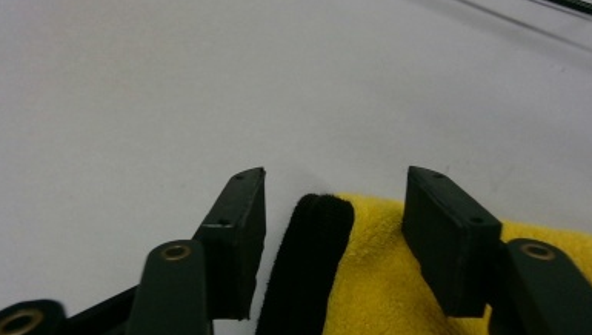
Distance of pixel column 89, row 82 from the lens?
0.175 m.
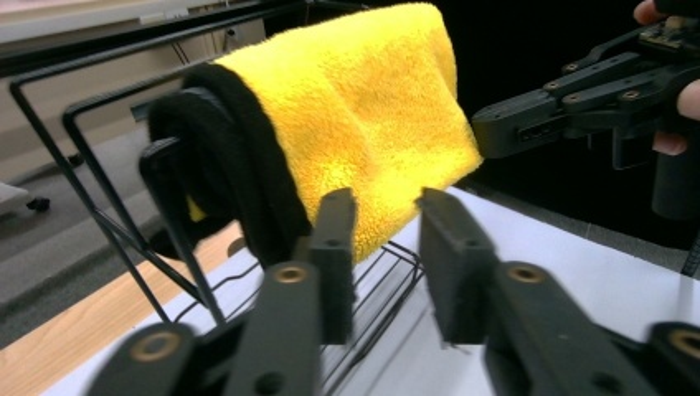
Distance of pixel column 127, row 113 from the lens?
1.279 m.
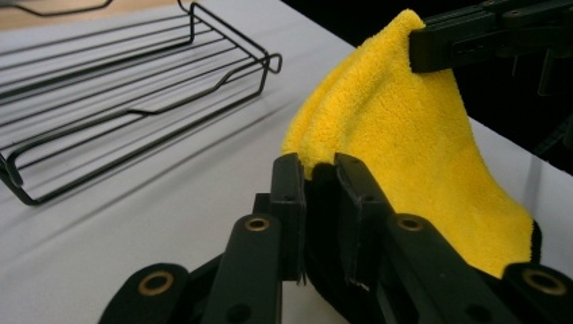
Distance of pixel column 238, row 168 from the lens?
0.226 m.
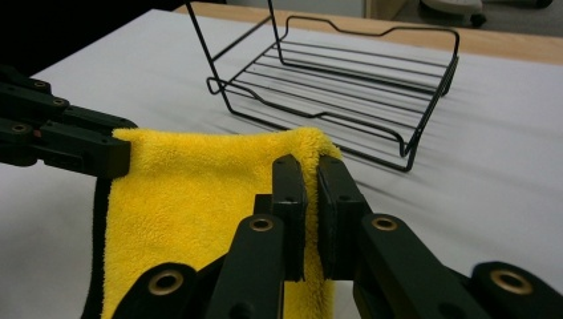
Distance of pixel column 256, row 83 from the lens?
0.361 m.
